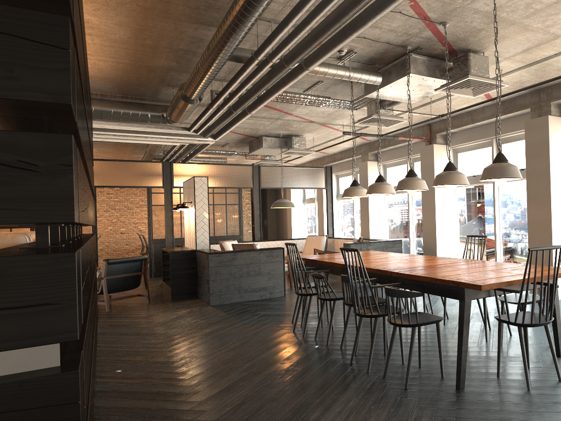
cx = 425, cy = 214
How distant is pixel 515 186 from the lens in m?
7.86

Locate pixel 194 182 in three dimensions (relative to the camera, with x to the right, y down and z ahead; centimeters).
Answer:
(-405, -57, 801)

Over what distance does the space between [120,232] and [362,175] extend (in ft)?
26.9

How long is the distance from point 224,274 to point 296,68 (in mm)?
4073

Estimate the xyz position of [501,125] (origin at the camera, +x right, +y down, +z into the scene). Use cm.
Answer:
(131, -155, 785)

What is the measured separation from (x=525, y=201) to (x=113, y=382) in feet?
19.7

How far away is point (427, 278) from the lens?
367cm

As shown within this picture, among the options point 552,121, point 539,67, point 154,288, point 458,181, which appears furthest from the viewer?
point 154,288

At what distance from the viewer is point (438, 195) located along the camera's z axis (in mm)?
8886

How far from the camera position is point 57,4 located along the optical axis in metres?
1.61

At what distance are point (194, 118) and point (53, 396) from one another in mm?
7382

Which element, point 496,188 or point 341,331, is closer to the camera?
point 341,331

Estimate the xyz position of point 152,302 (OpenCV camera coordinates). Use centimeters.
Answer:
(-453, 145, 758)

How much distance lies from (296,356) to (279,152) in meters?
7.07

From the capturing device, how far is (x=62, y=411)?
147 centimetres

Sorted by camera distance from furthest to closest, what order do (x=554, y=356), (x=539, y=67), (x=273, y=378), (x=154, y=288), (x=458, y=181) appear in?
(x=154, y=288) > (x=539, y=67) > (x=458, y=181) > (x=273, y=378) > (x=554, y=356)

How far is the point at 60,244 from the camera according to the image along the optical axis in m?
2.27

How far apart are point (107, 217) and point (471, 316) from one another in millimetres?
12942

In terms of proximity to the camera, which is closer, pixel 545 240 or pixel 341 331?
pixel 341 331

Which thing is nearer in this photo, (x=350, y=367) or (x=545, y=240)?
(x=350, y=367)

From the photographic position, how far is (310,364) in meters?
4.03

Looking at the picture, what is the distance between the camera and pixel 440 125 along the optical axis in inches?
347

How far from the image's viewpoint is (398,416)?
2918 millimetres
